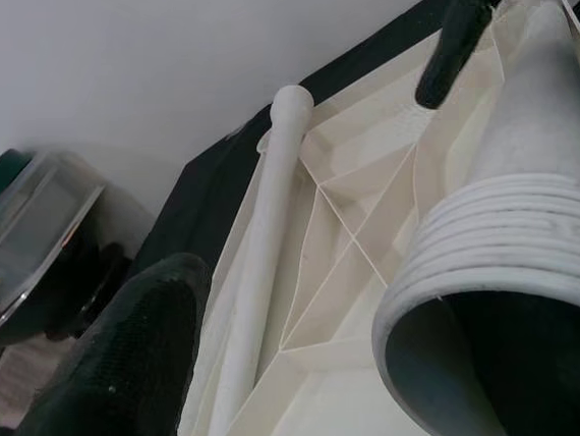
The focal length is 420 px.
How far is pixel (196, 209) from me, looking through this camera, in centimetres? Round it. 69 cm
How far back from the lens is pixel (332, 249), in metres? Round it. 0.36 m
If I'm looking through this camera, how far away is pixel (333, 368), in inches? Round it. 11 in
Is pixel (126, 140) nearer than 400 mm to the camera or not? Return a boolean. false
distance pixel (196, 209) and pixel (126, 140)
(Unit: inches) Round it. 13 in
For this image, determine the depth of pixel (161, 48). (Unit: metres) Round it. 0.75 m
